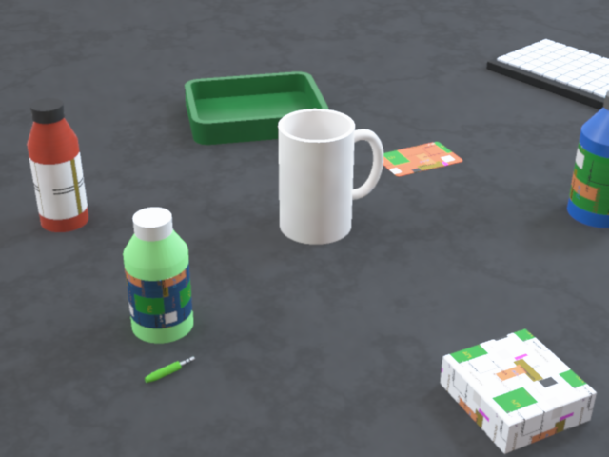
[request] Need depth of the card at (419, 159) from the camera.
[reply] Approx. 103.2cm
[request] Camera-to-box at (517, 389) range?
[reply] Approx. 66.6cm
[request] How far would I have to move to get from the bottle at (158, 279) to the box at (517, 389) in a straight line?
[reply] Approx. 28.6cm
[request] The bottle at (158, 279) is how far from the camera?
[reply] Approx. 72.2cm
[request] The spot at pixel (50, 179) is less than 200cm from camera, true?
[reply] Yep
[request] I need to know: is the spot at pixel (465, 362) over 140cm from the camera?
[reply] Nope
